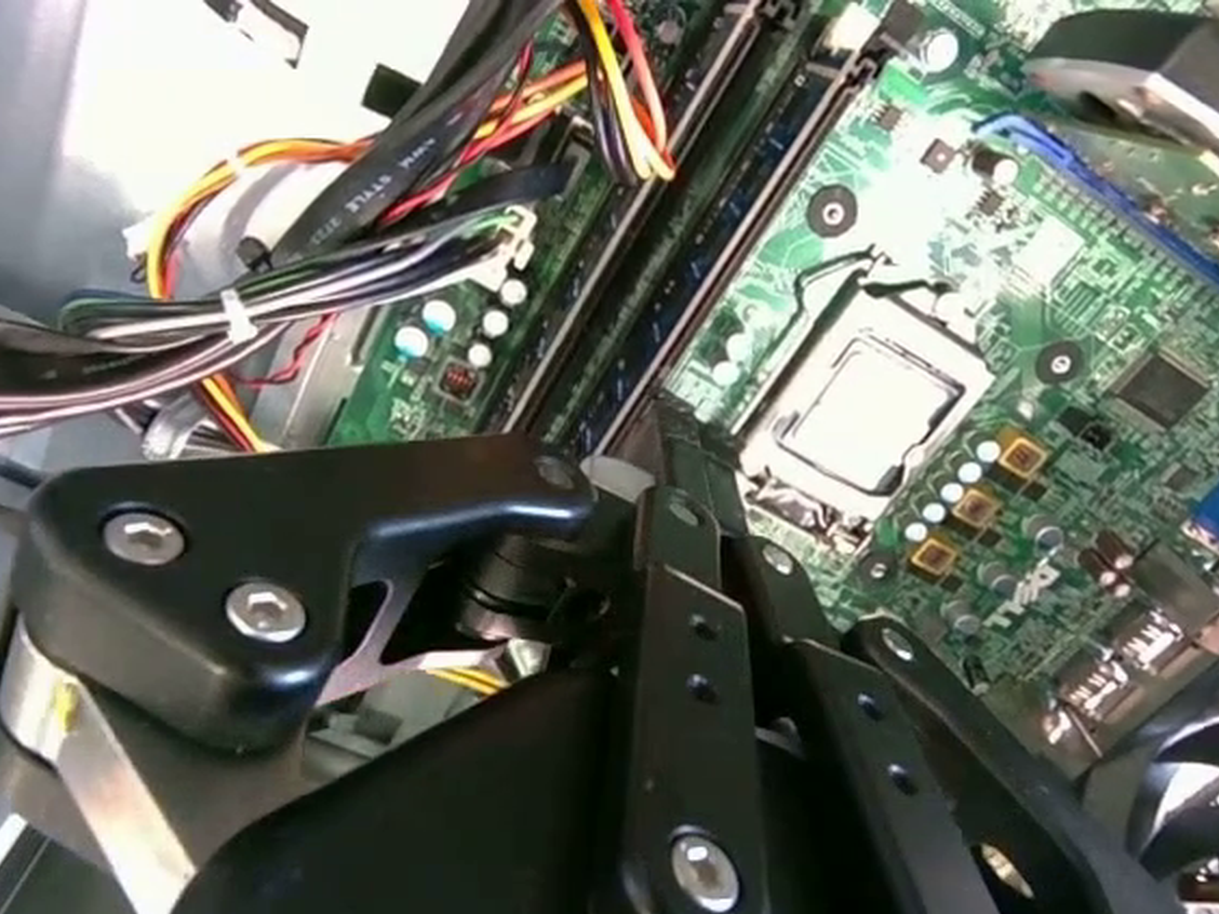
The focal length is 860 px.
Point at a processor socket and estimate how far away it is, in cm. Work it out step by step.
Pixel: (878, 390)
Endpoints: (798, 491), (931, 321)
Apparent size = √((931 − 798)² + (491 − 321)²) = 216 px
Physical size ≈ 5.4 cm
Distance from the camera = focal length × physical size ÷ apparent size = 860 × 5.4 ÷ 216 = 21.5 cm
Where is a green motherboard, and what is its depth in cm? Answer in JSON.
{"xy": [1127, 383], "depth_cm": 22.2}
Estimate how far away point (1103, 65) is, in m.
0.138
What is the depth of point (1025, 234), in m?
0.203
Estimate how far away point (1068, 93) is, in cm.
15.8
